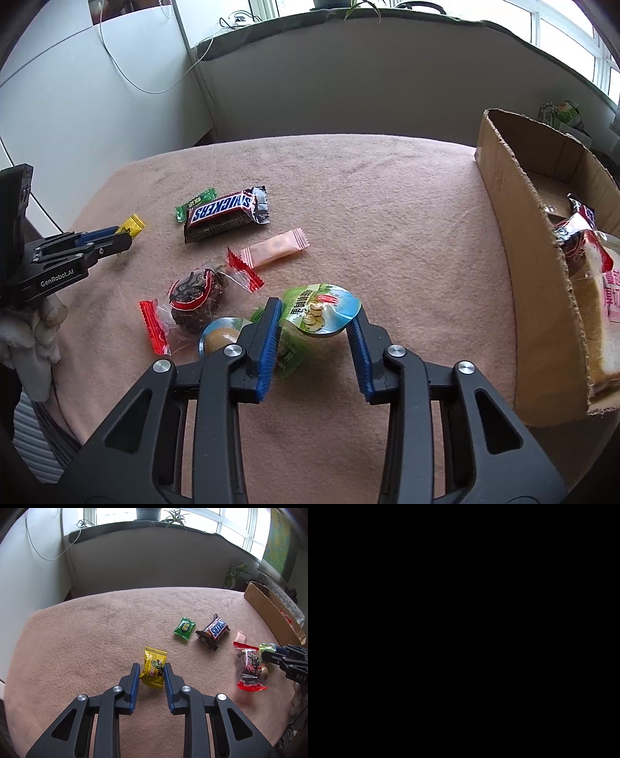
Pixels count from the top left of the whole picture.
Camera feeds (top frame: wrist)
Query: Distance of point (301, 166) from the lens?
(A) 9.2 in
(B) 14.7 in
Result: A
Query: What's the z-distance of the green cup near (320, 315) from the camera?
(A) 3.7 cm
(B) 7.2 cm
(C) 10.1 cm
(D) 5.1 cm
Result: C
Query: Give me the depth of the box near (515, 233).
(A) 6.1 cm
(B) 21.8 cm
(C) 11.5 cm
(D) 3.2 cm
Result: C
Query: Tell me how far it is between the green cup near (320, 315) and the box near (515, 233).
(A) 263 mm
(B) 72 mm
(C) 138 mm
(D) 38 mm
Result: C
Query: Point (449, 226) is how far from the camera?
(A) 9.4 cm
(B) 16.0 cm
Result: B
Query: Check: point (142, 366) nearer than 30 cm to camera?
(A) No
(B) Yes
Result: B
